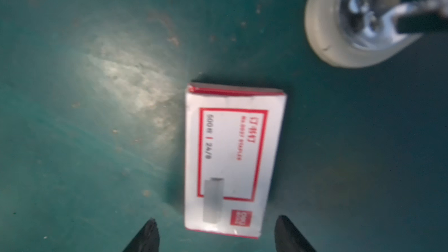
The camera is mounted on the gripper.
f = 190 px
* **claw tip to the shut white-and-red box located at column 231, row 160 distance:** 3.7 centimeters
